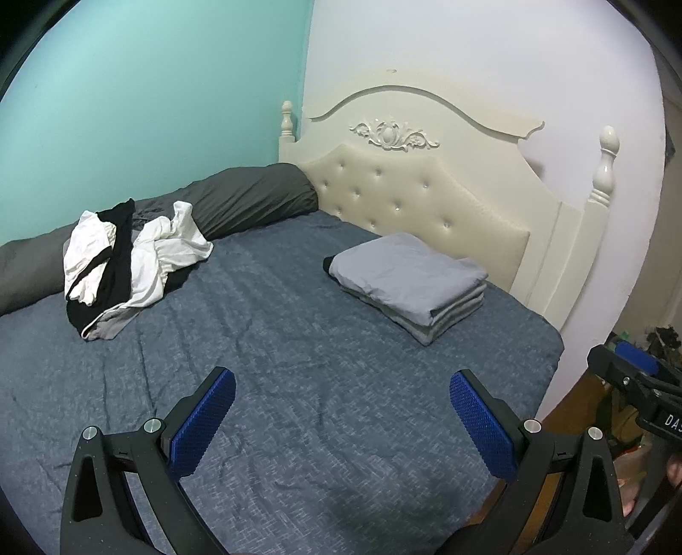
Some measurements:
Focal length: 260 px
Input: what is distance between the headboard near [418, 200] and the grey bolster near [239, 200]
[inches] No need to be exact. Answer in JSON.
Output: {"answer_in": 26}
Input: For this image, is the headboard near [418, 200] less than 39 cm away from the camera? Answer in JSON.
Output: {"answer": false}
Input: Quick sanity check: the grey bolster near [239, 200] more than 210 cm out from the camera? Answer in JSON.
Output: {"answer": false}
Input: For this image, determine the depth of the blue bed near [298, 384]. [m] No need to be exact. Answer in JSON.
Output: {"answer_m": 0.45}
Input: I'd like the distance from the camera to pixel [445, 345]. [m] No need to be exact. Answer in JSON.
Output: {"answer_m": 0.53}
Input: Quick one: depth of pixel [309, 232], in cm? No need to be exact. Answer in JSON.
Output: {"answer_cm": 100}
